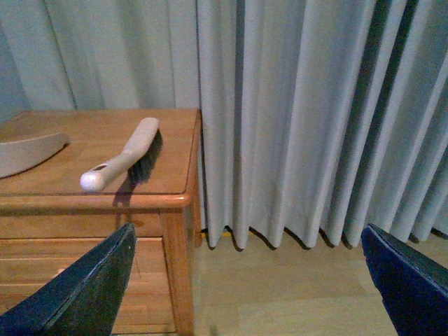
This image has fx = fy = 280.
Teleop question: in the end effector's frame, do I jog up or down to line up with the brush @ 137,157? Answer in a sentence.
For pointing at the brush @ 137,157, the required vertical shift in the tool frame is down.
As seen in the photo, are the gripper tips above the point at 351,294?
Yep.
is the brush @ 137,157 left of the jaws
Yep.
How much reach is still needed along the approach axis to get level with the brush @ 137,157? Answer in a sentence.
For the fingertips to be even with the brush @ 137,157, the arm must advance 0.294 meters.
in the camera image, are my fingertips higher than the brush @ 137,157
Nope.
